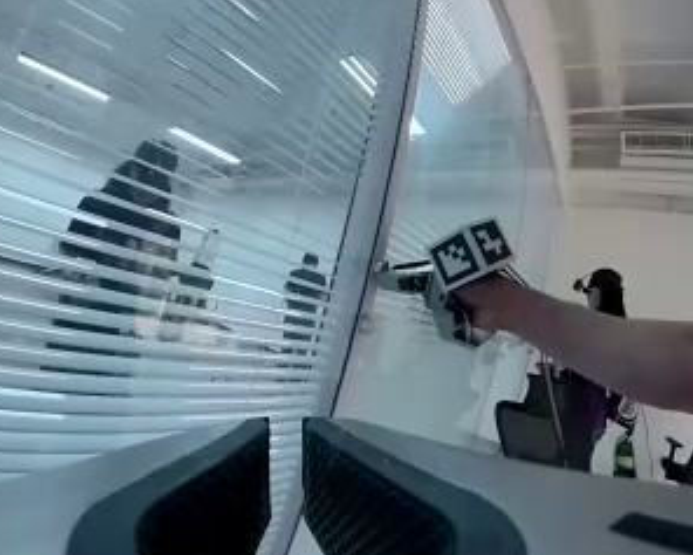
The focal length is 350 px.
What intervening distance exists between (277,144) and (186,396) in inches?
12.05

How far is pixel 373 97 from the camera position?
511 millimetres

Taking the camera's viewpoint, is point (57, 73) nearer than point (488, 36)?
Yes

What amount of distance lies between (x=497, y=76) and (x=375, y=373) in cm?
98.5

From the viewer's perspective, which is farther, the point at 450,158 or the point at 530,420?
the point at 530,420

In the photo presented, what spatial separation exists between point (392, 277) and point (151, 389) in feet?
1.165

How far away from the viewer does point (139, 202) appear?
28.0 centimetres

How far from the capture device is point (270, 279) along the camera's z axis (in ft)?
1.361

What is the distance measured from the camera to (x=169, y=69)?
0.271 metres

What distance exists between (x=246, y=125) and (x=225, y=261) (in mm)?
151

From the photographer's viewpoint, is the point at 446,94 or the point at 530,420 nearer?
the point at 446,94

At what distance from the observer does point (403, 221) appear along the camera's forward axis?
0.621 metres

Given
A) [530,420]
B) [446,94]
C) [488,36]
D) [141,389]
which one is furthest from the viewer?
[530,420]

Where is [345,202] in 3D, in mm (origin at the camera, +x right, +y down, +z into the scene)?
(0, -106, 494)

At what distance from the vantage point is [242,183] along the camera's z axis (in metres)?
0.361

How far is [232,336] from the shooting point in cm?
38.5

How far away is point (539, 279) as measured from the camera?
1.962m

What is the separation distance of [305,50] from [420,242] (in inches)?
16.14

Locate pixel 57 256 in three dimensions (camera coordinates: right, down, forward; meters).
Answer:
(-0.234, -0.014, 0.229)

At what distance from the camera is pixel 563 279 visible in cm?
310.7

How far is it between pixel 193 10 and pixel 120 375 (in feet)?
1.224

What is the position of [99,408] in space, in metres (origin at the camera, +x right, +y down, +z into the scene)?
(-0.229, 0.131, 0.276)

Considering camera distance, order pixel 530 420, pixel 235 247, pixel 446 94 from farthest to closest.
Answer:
pixel 530 420, pixel 446 94, pixel 235 247
